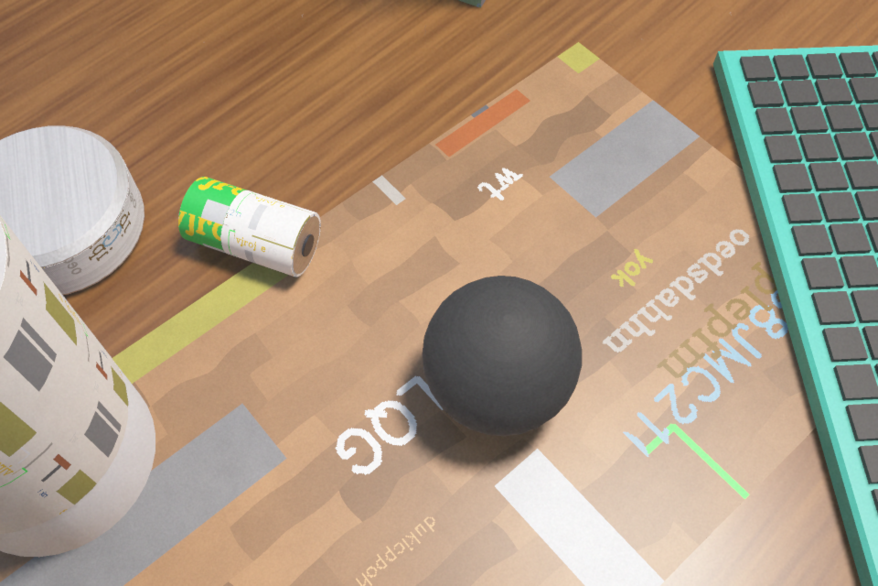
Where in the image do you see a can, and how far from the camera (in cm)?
(69, 203), 40.6 cm

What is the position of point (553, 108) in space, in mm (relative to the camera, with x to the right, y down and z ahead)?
(65, -104, 482)

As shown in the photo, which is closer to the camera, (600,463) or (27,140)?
(600,463)

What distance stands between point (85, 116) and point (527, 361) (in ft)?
0.984

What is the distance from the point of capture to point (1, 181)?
0.413m

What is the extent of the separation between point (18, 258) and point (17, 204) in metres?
0.164

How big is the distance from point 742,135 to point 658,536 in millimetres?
221

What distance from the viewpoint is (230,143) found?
0.469 metres

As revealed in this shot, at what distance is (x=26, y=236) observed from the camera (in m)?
0.397

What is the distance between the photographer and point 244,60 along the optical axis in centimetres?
49.9

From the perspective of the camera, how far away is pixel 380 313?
41.8 centimetres

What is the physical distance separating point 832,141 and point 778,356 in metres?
0.127

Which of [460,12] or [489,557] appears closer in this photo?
[489,557]

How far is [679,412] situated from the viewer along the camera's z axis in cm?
39.4

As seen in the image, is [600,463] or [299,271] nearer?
[600,463]

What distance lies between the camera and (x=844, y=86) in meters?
0.470

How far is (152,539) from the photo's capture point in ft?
1.195

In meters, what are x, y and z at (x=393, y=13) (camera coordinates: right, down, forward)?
(-0.028, -0.170, 0.519)
